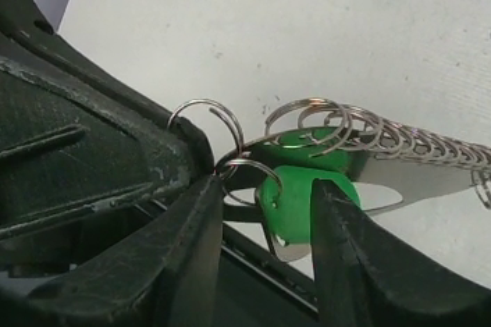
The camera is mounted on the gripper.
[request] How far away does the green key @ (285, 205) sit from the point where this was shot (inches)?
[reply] 6.3
